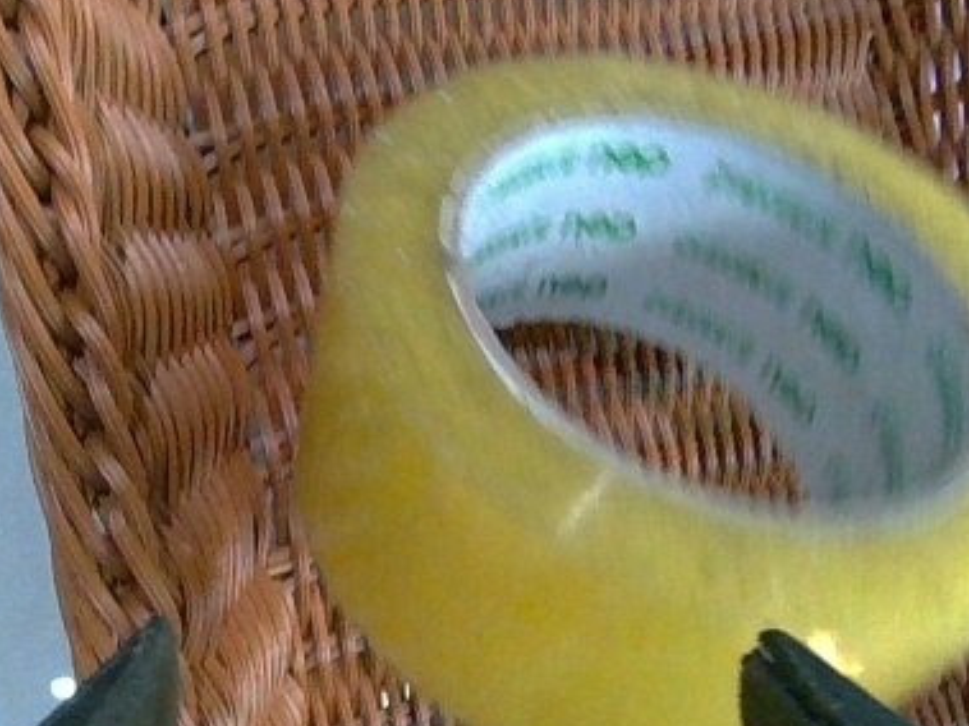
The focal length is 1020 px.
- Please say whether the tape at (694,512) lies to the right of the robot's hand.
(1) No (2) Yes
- (2) Yes
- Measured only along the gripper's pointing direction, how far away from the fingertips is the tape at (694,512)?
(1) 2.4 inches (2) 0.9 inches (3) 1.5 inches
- (2) 0.9 inches
